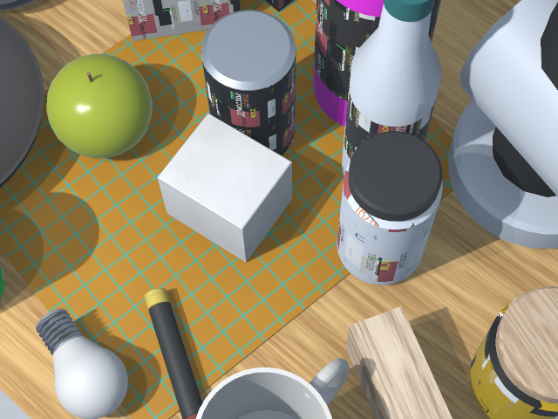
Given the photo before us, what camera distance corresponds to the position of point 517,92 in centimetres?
65.3

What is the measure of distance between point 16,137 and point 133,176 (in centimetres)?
9.8

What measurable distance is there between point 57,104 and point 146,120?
6.8 cm

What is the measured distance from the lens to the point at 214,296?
746 mm

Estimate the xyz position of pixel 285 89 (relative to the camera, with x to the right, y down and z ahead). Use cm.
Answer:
(0.5, -8.5, 70.6)

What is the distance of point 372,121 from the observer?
675 millimetres

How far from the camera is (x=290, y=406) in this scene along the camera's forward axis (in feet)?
2.24

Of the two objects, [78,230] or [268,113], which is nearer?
[268,113]

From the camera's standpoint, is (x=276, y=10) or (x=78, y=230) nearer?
(x=78, y=230)

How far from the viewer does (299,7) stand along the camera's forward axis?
0.85 m

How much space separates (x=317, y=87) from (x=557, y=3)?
0.22 m

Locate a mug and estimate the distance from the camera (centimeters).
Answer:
[275,394], 66.4 centimeters

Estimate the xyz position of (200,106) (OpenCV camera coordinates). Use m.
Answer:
(-0.064, -0.084, 0.814)

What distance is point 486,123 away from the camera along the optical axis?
0.77 m

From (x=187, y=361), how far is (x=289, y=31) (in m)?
0.24

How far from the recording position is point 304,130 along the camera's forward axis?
2.638ft

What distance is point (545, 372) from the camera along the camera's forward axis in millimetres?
617

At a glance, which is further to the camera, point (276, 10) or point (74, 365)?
point (276, 10)

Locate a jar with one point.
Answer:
[388, 206]
